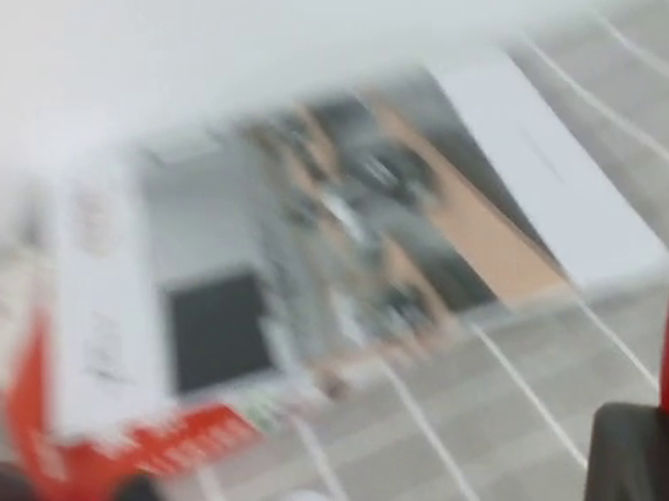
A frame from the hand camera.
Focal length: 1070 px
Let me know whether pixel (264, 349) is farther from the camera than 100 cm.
no
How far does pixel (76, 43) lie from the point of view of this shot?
approx. 57.2 cm
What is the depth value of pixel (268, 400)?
approx. 49.4 cm
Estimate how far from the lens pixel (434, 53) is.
approx. 67.1 cm
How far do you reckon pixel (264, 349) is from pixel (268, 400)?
approx. 3.1 cm
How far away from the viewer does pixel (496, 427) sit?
approx. 48.7 cm
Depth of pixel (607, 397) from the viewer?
approx. 49.0 cm
